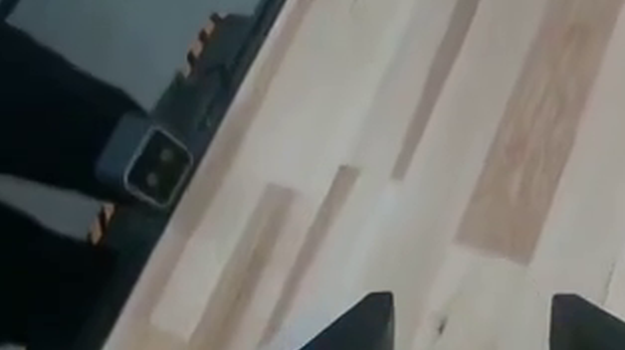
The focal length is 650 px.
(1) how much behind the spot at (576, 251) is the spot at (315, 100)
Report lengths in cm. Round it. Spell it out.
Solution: Eleven centimetres
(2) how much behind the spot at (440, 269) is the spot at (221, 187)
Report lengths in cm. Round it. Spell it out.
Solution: Eight centimetres
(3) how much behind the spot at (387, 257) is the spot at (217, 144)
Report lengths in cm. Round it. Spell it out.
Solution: Eight centimetres
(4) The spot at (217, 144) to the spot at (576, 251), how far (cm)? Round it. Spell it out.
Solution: Twenty-five centimetres
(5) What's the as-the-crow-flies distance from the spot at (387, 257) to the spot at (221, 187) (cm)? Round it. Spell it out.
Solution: Thirteen centimetres
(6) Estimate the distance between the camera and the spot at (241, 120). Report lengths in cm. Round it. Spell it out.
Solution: Forty-six centimetres
